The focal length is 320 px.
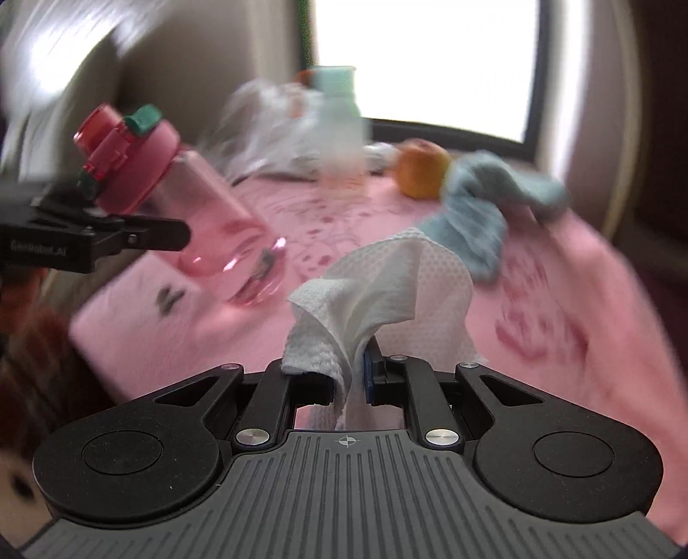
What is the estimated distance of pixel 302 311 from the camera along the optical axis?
104mm

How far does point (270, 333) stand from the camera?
0.742ft

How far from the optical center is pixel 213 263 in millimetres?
204

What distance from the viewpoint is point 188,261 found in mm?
195

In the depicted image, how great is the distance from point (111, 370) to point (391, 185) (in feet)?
1.25

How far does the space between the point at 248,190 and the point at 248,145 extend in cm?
6.5

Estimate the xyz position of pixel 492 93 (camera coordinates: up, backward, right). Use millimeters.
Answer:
(325, -463, 250)

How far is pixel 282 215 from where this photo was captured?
0.37 metres

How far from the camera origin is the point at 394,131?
1.822 ft

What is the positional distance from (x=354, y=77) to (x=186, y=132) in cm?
43.9

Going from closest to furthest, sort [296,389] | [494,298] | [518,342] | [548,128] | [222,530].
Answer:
[222,530], [296,389], [518,342], [494,298], [548,128]

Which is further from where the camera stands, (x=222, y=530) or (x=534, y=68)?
(x=534, y=68)

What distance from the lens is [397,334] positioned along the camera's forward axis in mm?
122

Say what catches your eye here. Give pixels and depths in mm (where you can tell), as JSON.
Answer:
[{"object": "table", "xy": [559, 301], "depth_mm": 235}, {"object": "pink bottle", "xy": [206, 224]}, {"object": "crumpled white paper towel", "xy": [387, 288], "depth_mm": 117}, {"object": "apple", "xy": [419, 173], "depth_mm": 349}, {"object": "blue-green towel", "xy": [486, 211], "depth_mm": 272}]

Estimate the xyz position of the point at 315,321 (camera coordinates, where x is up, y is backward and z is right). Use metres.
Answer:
(-0.014, -0.102, -0.011)

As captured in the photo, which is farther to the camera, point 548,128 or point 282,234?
point 548,128

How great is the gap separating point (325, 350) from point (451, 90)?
56.9 cm

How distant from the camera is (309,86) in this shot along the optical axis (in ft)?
0.99
